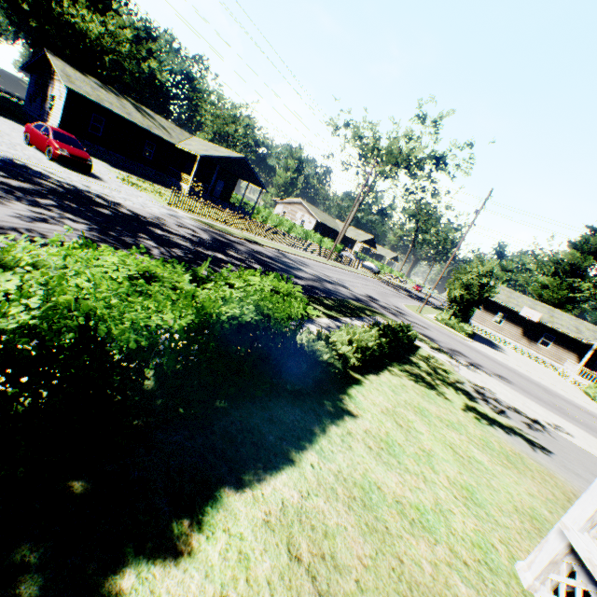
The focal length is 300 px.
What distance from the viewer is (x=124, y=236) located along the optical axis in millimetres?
9727

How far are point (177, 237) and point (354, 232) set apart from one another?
56.0m

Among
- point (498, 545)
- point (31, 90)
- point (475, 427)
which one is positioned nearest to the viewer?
point (498, 545)

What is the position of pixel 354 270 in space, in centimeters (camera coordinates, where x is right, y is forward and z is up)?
(775, 4169, 397)

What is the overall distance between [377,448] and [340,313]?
8.00m

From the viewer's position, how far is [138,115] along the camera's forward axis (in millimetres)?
30562

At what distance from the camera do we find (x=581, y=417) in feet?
52.7

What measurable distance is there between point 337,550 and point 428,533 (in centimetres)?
156

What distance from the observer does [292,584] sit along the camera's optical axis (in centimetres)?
265

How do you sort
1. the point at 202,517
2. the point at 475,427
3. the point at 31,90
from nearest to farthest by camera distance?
1. the point at 202,517
2. the point at 475,427
3. the point at 31,90

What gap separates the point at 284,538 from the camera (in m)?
2.99

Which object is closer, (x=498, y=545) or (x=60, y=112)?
(x=498, y=545)

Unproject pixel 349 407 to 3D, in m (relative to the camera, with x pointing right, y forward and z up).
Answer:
(1.02, 6.00, -2.18)

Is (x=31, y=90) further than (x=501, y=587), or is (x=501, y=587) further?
(x=31, y=90)

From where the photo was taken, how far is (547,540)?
3.81 meters

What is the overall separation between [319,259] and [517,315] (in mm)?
24600

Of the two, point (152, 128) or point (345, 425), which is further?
point (152, 128)

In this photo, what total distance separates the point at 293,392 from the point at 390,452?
6.45 feet

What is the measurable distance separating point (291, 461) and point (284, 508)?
0.70 metres

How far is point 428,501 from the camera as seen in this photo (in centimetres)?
445

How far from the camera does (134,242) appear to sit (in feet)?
31.4

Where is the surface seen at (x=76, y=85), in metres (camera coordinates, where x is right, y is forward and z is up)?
(-18.73, 25.23, 18.02)

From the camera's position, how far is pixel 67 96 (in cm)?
2506
